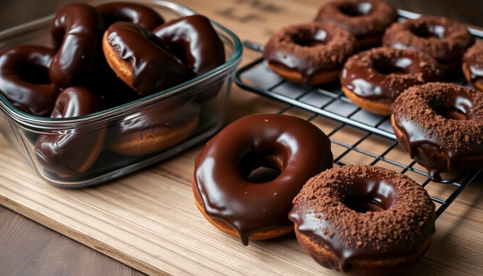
Based on the photo, the length of the donut hole seen at 261,168 is estimated at 2.7 cm.
Measured from the camera, the closer of the donut resting on cooling rack seen at 309,52 and the baked donut seen at 247,156 is the baked donut.
The scene depth at the donut hole seen at 261,168 is 57.5 cm.
The true width of the baked donut seen at 247,156 is 8.9 cm.
Taking its longest dimension, the donut resting on cooling rack seen at 309,52 measures about 7.3 cm.
